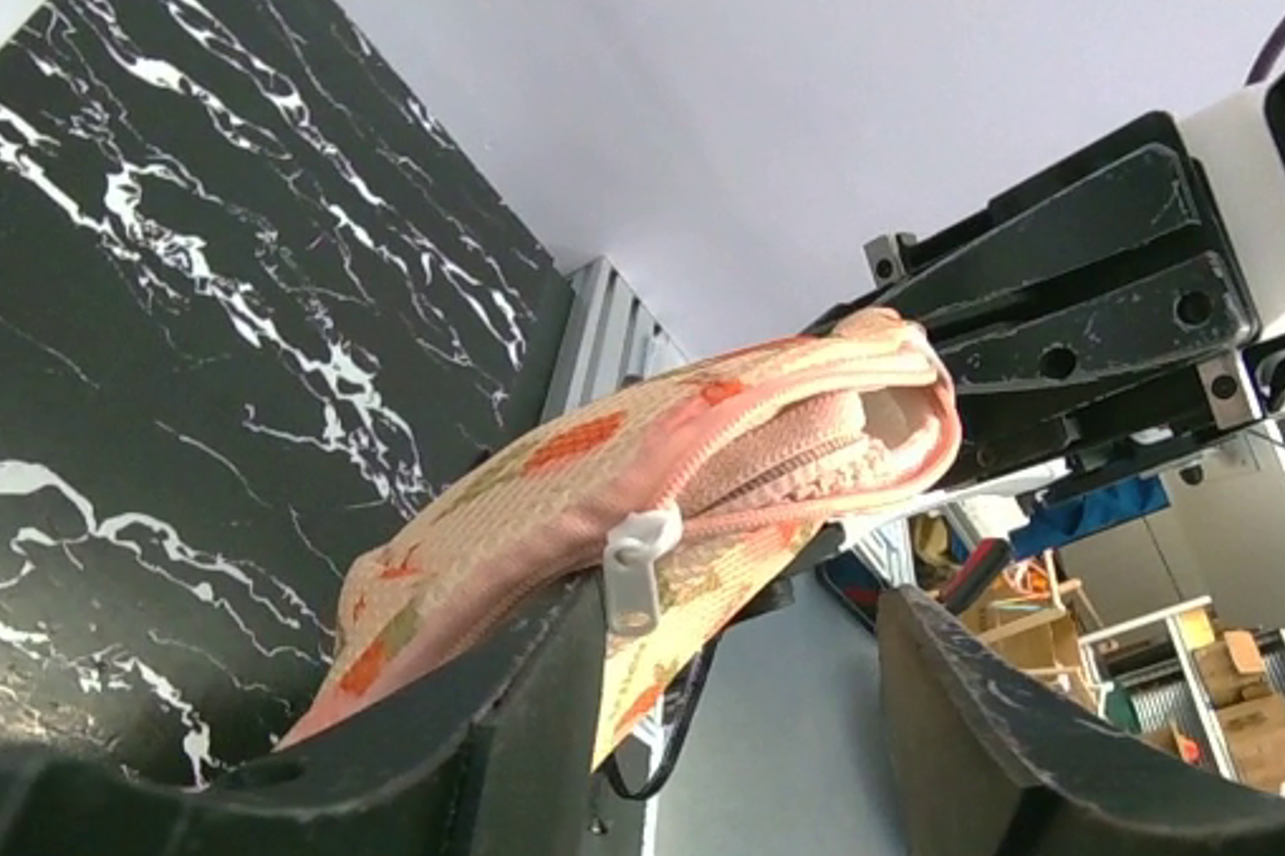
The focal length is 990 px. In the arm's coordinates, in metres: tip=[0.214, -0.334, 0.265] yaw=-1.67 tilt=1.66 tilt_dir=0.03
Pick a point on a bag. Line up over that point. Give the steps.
Bag: pixel (685, 483)
Going straight down, the gripper lands: left of the image
Error right in the image ≈ -0.018 m, ignoring height (the point only appears right of the landing spot because of the viewpoint)
Error up in the image ≈ 0.011 m
Image right, in the arm's axes = (cos(yaw), sin(yaw)) = (cos(-1.67), sin(-1.67)) = (-0.099, -0.995)
Image up, in the arm's axes = (-sin(yaw), cos(yaw)) = (0.995, -0.099)
Move = error right × image right + error up × image up = -0.018 × (-0.099, -0.995) + 0.011 × (0.995, -0.099) = (0.013, 0.017) m
New position = tip + move = (0.214, -0.334) + (0.013, 0.017) = (0.227, -0.317) m
Distance to move = √(0.013² + 0.017²) = 0.021 m
Lined up to begin with (within 0.02 m)? 0.021 ≥ 0.02, so no
